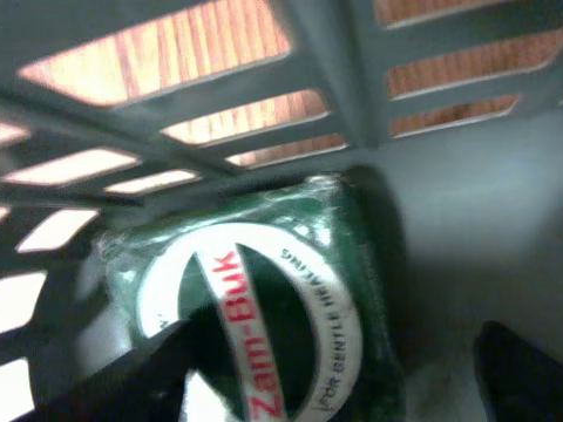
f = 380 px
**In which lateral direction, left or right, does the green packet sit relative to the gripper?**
left

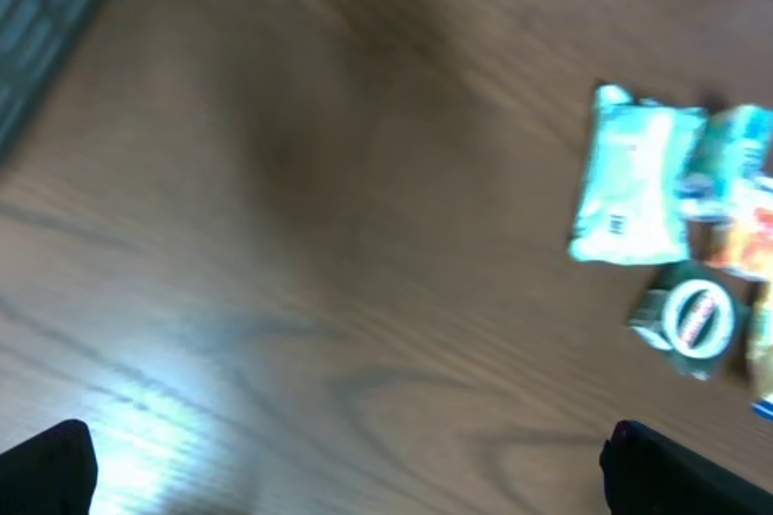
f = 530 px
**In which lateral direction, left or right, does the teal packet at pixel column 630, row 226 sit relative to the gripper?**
right

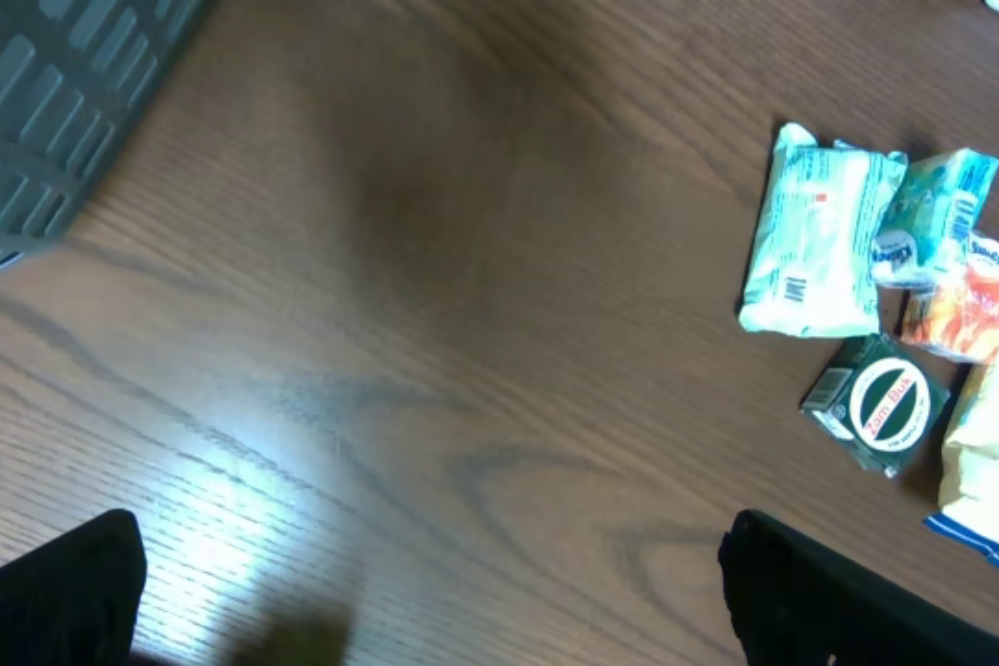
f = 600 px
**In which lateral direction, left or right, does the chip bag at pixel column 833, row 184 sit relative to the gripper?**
right

